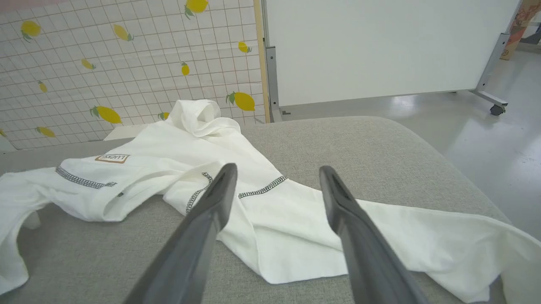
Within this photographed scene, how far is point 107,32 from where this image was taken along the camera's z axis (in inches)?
27.33

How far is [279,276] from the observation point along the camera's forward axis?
18.7 centimetres

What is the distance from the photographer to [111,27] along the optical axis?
686 mm

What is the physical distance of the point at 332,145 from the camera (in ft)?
1.15

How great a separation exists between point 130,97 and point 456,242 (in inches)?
40.83

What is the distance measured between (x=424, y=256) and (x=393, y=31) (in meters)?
1.02

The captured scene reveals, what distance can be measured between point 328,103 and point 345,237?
1.14m

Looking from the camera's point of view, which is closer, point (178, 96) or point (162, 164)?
point (162, 164)

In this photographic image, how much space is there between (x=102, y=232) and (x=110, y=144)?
0.756ft

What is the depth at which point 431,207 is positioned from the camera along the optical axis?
0.25 m

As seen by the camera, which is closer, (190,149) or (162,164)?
(162,164)

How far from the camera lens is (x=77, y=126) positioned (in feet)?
2.97

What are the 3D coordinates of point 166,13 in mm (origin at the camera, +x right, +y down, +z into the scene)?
(-341, -456, 673)

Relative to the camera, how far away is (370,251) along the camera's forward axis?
6.4 cm

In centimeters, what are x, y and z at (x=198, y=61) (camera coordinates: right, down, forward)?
(-26.8, -33.5, 77.2)

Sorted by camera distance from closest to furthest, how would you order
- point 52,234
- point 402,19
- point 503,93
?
point 52,234 → point 402,19 → point 503,93

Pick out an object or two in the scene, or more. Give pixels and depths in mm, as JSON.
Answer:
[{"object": "lemon-patterned wall", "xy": [126, 51], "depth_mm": 735}]

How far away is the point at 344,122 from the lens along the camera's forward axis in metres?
0.42
